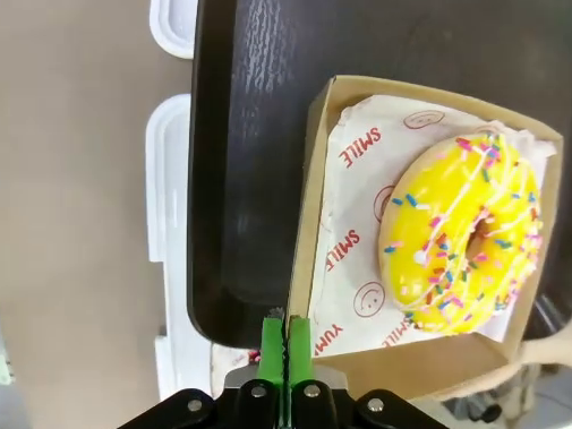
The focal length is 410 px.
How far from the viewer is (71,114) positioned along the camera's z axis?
407mm

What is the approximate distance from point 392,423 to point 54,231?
462 mm

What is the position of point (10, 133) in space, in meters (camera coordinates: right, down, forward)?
(-0.320, -0.100, 0.402)

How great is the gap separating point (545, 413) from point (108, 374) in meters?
1.690

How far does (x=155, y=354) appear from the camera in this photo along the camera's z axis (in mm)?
488

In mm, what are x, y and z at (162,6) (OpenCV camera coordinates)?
(-122, -213, 368)

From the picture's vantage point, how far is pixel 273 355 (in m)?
0.118

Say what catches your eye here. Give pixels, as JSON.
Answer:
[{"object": "cardboard box", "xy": [356, 152]}, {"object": "yellow sprinkled donut", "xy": [462, 231]}]

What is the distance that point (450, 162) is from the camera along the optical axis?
0.162 meters

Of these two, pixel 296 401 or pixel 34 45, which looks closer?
pixel 296 401

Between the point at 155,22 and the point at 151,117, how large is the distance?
0.335ft

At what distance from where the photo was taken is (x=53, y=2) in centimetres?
37.1

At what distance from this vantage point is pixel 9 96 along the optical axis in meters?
0.391

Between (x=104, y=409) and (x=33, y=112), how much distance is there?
1.358ft

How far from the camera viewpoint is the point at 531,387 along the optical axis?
1.116 m

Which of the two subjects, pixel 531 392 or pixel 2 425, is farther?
pixel 2 425

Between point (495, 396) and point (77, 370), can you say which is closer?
point (77, 370)

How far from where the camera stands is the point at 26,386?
48.6 cm
